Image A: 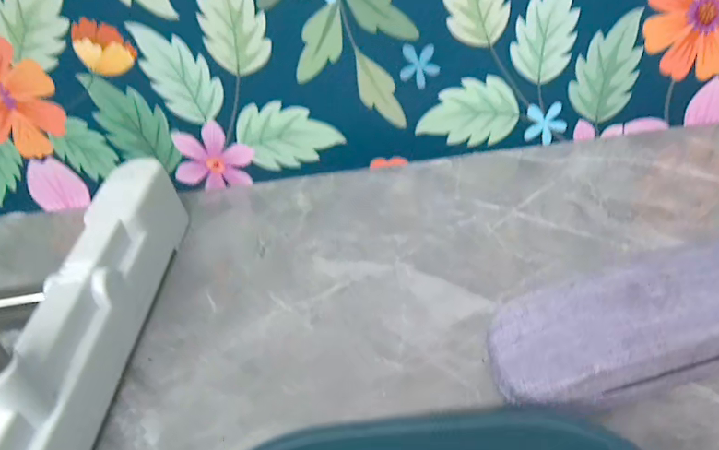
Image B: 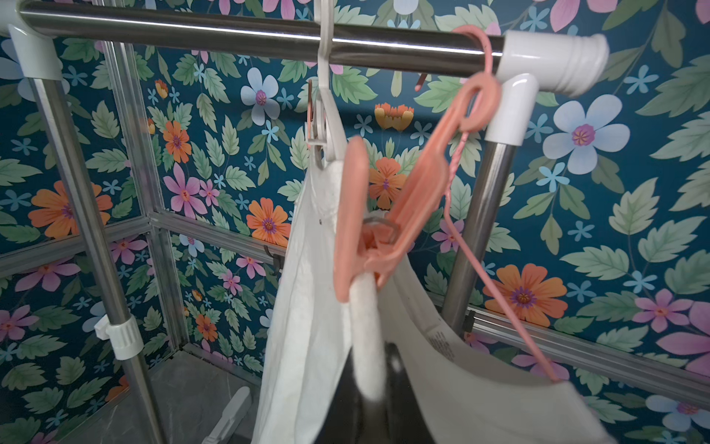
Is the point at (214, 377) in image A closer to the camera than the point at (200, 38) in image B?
No.
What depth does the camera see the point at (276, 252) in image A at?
42.2 cm.
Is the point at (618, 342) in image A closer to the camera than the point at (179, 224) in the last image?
Yes.
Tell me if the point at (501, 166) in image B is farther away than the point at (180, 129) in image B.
No.
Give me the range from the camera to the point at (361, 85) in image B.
38.8 cm.
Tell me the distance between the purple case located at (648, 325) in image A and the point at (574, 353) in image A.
3.5 cm.
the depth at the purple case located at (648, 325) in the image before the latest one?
24.9 cm.
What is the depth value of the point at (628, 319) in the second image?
36.2 cm.
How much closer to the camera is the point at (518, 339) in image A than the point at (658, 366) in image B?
9.1 cm.
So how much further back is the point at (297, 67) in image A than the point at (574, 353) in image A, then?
21.1 cm.
